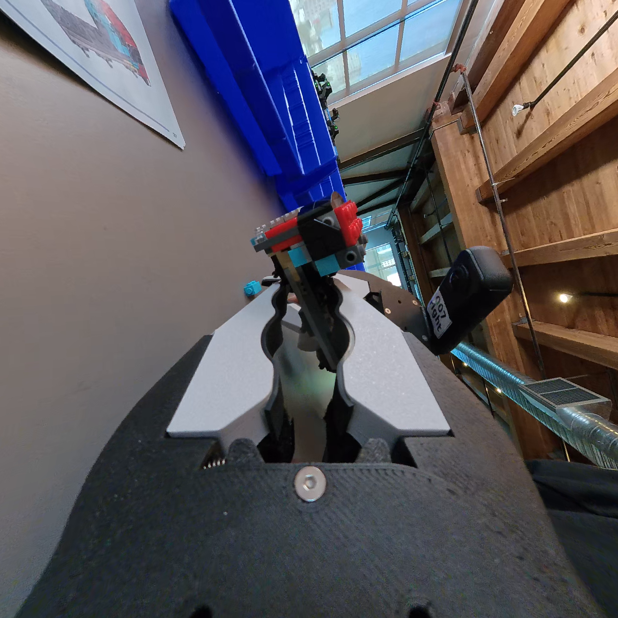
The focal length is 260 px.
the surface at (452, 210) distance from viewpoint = 4.68 metres
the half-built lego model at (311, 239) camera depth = 0.11 metres
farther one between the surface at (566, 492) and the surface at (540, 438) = the surface at (540, 438)
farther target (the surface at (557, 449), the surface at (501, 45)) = the surface at (557, 449)
